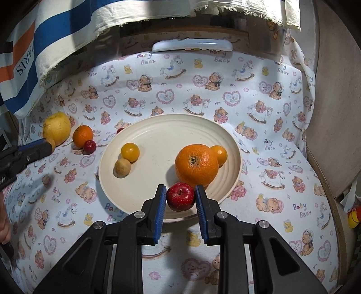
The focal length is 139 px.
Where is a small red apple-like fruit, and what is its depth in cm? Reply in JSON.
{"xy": [180, 197], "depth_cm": 10.9}
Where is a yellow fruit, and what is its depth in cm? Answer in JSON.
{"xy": [130, 152], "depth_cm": 18.6}
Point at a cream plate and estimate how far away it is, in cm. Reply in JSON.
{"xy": [157, 126], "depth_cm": 24.9}
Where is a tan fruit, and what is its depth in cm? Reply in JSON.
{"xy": [122, 168], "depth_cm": 17.1}
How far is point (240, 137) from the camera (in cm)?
26.1
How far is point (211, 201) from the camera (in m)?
0.092
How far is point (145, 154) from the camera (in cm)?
20.8
